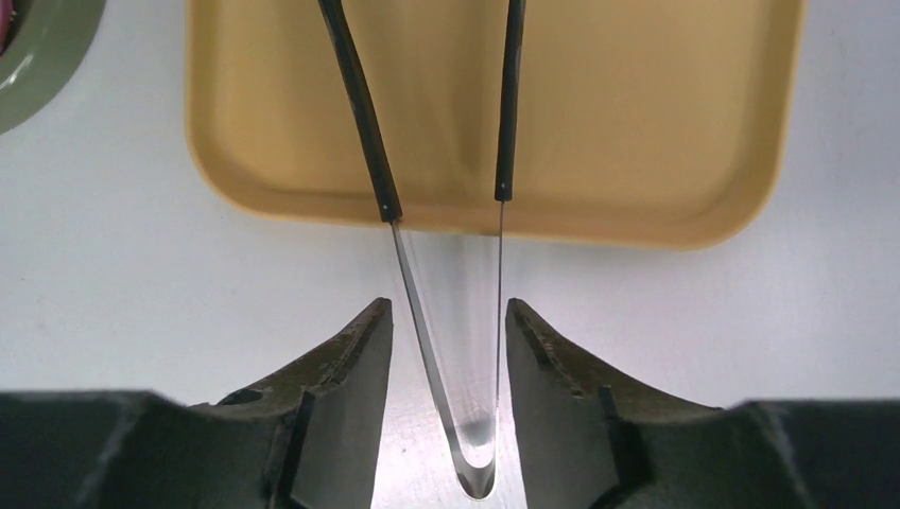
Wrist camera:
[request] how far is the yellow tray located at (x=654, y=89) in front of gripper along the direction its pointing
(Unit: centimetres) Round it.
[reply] Ignoring sideways offset, the yellow tray located at (x=654, y=89) is ahead of the fingertips along the gripper's pointing direction by 8 centimeters.
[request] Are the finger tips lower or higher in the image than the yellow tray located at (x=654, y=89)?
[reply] In the image, the finger tips appear lower than the yellow tray located at (x=654, y=89).
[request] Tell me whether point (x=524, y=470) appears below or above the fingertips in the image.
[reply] In the image, point (x=524, y=470) is below the fingertips.
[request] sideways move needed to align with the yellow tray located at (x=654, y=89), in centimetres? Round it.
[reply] The side-to-side move that centers the gripper on the yellow tray located at (x=654, y=89) is 8 centimeters to the right.
